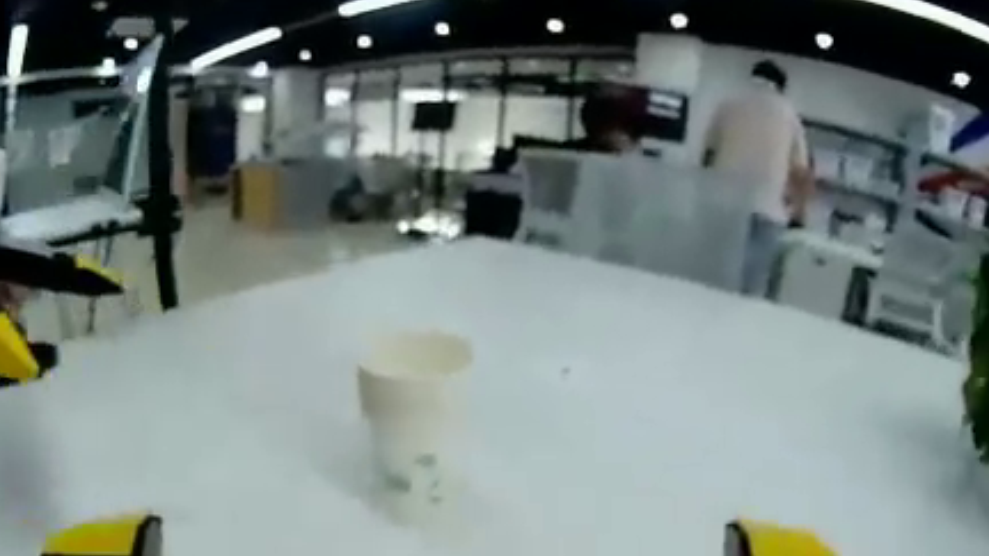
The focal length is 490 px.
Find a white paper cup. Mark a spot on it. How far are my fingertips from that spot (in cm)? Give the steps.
Where the fingertips would meet: at (475, 510), depth ≈ 12.8 cm
White paper cup: at (420, 447), depth ≈ 29.0 cm
Ahead = object depth − fingertip depth = 29.0 − 12.8 = 16.2 cm
Right of the fingertips ≈ -2.1 cm
Down from the fingertips ≈ 2.7 cm
Straight-line distance = √(ahead² + right² + down²) = √(16.2² + (-2.1)² + 2.7²) = 16.6 cm
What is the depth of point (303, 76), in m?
5.288
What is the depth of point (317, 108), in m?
5.437
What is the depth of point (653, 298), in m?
0.830
